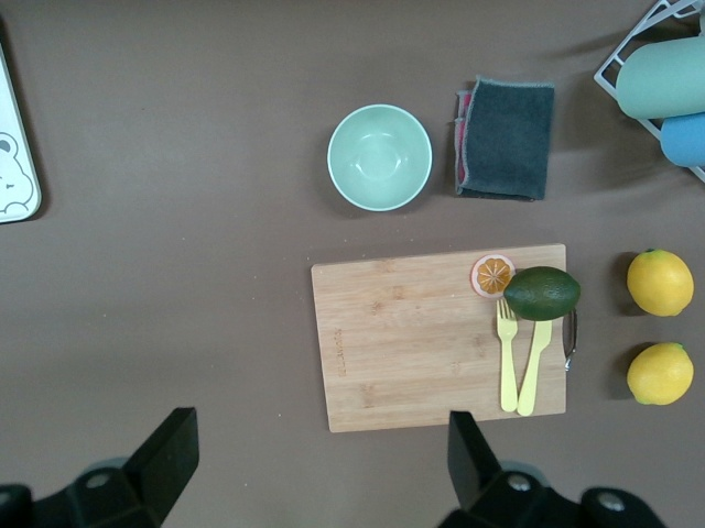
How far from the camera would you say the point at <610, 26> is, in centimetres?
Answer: 51.2cm.
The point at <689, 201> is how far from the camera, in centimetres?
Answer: 54.5cm.
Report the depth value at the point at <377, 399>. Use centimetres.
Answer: 58.7cm.
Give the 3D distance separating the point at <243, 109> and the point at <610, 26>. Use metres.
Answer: 0.460m.
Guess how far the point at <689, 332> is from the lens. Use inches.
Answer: 22.6in.
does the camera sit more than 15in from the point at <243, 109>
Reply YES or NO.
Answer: YES.
